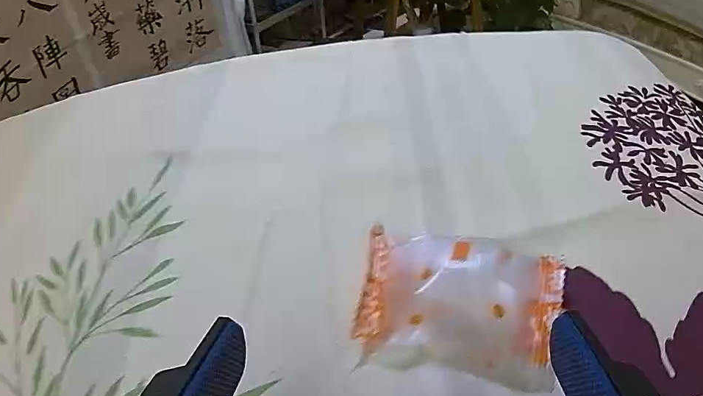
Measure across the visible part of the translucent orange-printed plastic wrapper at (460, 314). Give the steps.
Physical size ≈ 4.5 cm
Edge pixels: (451, 367), (475, 239)
Apparent size = sqrt((475 - 451)^2 + (367 - 239)^2) = 130 px
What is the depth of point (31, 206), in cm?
21.1
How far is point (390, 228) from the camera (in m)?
0.188
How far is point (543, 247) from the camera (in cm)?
17.7
